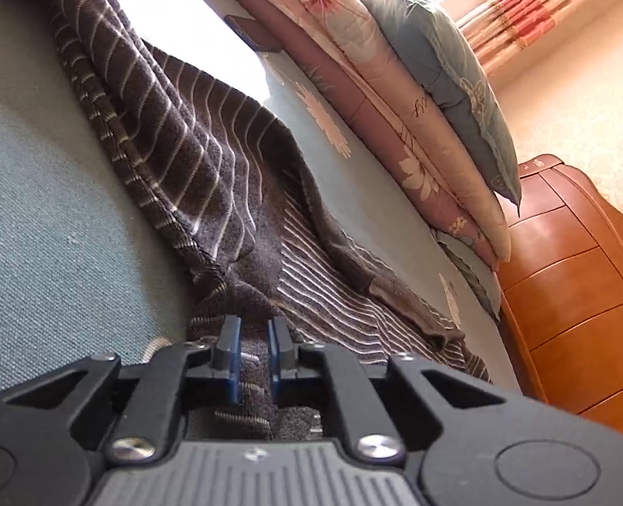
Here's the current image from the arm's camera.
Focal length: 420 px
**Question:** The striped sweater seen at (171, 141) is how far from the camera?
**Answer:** 0.208 meters

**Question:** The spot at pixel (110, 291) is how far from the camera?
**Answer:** 0.156 meters

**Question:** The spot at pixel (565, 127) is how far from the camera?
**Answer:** 1.753 meters

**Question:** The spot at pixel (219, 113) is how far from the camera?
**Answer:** 0.306 meters

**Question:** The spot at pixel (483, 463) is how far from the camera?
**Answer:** 0.057 meters

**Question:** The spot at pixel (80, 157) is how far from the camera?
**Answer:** 0.176 meters

